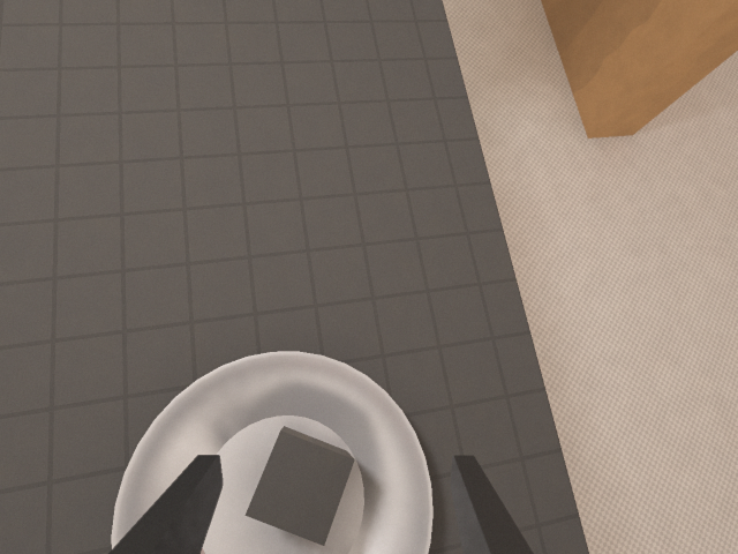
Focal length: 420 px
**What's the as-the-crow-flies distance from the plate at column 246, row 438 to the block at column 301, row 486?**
Straight line: 5.5 centimeters.

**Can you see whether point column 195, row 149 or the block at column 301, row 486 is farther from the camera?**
Point column 195, row 149 is the farther one.

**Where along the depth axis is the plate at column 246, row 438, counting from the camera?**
It's roughly 24.4 centimeters from the lens.

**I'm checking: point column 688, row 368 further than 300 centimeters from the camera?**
no

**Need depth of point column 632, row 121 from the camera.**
137.4 centimeters, roughly.

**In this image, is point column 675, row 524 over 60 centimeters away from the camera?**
yes

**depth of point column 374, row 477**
It's 24.5 centimeters away.

